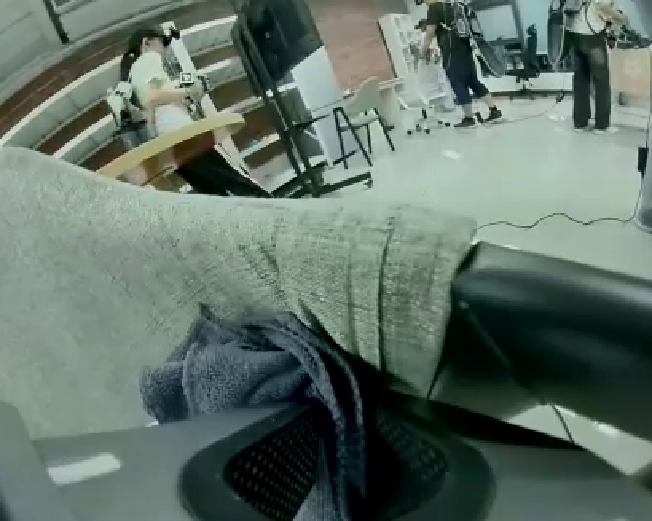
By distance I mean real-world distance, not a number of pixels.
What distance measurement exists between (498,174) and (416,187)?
0.562 metres

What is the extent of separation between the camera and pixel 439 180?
1.539m

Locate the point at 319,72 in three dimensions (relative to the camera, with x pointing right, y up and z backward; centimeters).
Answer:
(-10.0, 209.0, -233.8)

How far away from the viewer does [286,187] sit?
8.484 feet

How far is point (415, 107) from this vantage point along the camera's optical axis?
2651 mm

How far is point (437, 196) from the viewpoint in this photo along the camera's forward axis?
1.394 metres

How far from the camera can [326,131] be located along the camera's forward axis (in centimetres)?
258.3

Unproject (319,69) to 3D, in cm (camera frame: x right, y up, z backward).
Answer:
(-10.2, 212.7, -232.6)

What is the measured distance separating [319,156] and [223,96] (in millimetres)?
1288

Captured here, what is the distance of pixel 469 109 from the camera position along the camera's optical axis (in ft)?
7.448

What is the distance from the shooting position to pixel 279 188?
2.549 meters

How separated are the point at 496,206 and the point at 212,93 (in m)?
2.886

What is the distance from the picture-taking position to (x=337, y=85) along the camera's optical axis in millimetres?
2514

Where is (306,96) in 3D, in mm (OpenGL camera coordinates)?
(-224, 1750, -2332)

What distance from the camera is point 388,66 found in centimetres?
357.9

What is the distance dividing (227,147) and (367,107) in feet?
4.298
